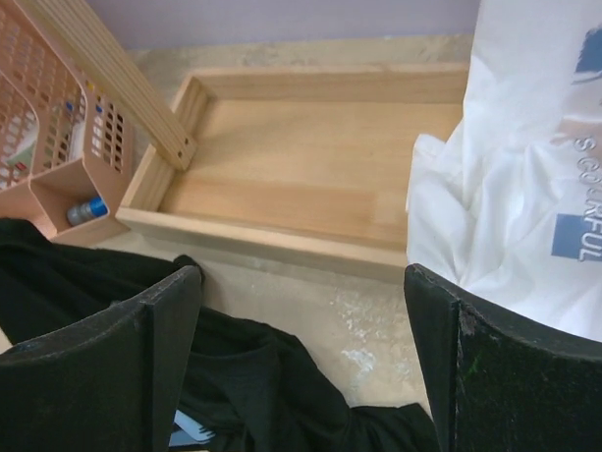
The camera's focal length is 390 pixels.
A string stretched from point <513, 116> to point <290, 431> would measure 343 mm.
A straight line from point <323, 210> to point <28, 96> would be 445 mm long.
The camera sees point <290, 431> at a depth of 286 mm.
Out of point <418, 445> and point <323, 210>, closest to the camera is point <418, 445>.
Point <513, 116> lies at roughly 365 mm from the camera.
Of point <416, 137> and point <28, 96>, the shallower in depth is point <416, 137>.
